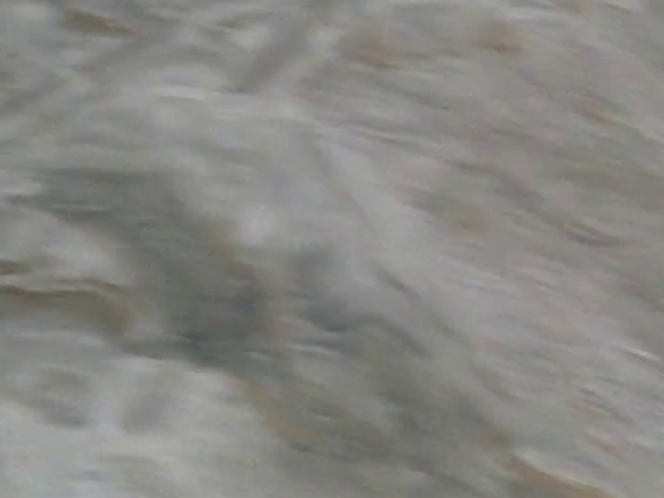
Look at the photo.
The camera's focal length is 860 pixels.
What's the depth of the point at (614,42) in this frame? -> 301 millimetres or so.
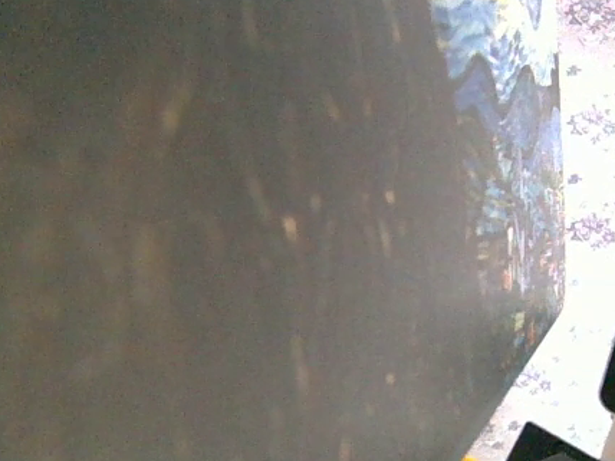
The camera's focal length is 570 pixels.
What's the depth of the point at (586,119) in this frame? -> 610 millimetres or so.
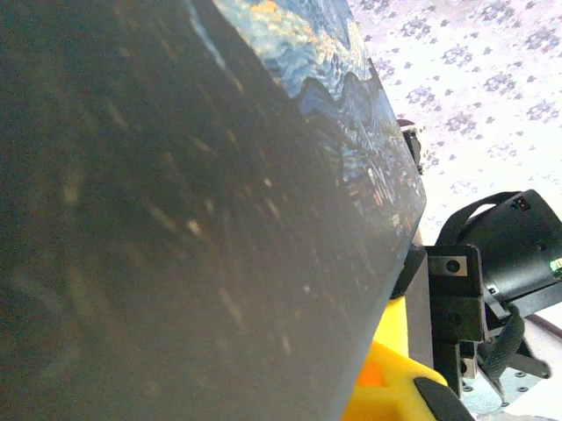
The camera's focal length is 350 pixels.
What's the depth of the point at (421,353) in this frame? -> 124 millimetres or so.
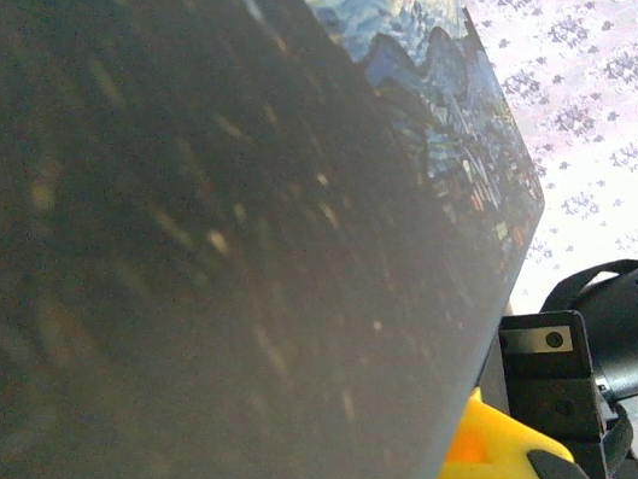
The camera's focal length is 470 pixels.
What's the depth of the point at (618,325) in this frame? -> 214 millimetres or so.
